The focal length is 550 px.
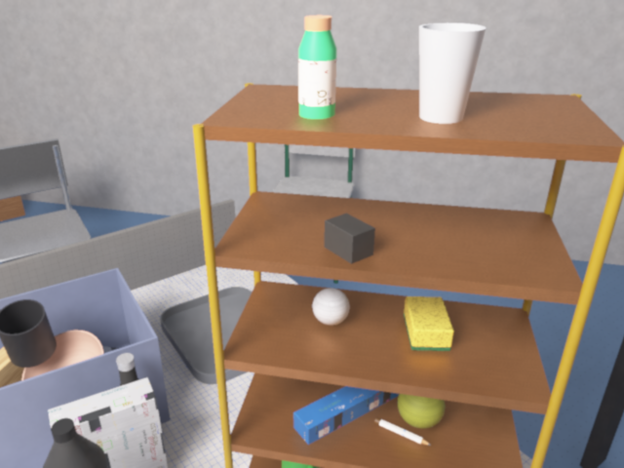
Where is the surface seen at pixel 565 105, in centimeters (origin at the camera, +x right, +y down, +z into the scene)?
(31.3, -15.8, 69.3)

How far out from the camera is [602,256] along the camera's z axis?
1.983 feet

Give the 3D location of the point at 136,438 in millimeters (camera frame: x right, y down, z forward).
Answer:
(-305, 357, 939)

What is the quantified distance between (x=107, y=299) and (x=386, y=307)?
0.716 metres

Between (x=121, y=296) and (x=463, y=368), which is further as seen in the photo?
(x=121, y=296)

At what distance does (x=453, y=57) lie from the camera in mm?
585

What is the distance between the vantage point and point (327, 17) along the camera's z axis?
608 mm

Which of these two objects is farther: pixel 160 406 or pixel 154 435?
pixel 160 406

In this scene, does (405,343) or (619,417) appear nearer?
(405,343)

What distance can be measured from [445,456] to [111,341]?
85.1cm

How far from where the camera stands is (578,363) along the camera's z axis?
2547mm

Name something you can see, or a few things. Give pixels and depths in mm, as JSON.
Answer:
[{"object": "block", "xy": [349, 238], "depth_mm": 672}, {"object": "box", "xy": [336, 410], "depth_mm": 879}, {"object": "bottle", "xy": [317, 69], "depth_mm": 616}, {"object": "sponge", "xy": [428, 324], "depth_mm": 800}]

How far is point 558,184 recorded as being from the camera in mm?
793

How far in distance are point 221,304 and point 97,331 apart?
34.4 cm

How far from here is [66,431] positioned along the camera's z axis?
2.358 feet

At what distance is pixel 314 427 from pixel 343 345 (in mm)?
149

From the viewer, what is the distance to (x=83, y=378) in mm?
987

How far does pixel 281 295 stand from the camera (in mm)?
923
